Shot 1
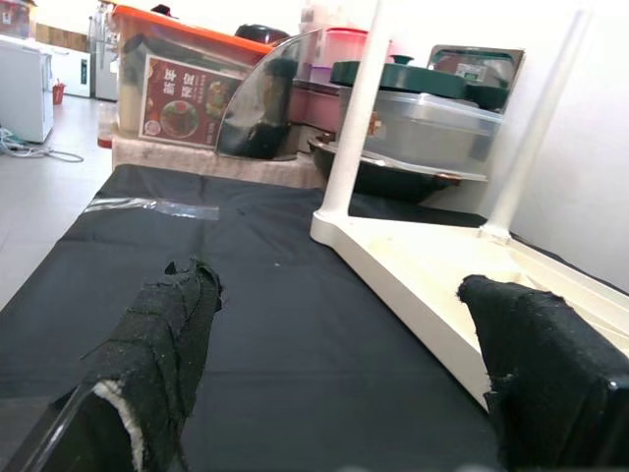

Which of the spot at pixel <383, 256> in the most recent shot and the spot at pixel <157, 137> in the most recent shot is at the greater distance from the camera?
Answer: The spot at pixel <157, 137> in the most recent shot.
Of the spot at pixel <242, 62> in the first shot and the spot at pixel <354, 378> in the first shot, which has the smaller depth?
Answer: The spot at pixel <354, 378> in the first shot.
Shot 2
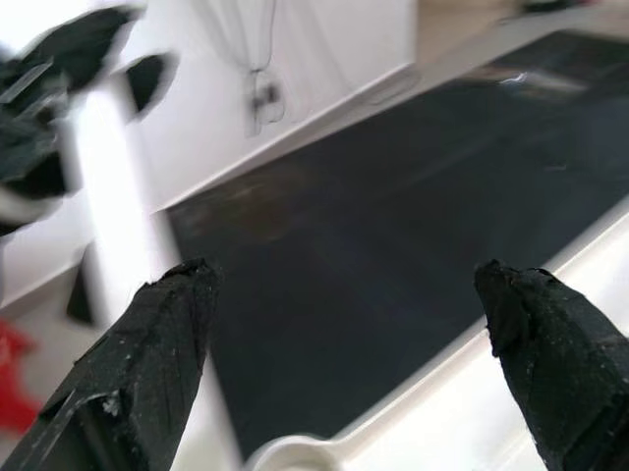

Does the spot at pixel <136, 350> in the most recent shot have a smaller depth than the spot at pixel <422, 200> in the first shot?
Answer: Yes.
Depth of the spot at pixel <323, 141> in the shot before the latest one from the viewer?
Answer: 1.087m.
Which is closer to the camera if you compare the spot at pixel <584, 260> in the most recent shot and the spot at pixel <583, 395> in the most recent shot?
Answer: The spot at pixel <583, 395> in the most recent shot.
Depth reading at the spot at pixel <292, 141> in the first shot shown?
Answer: 1.184m.
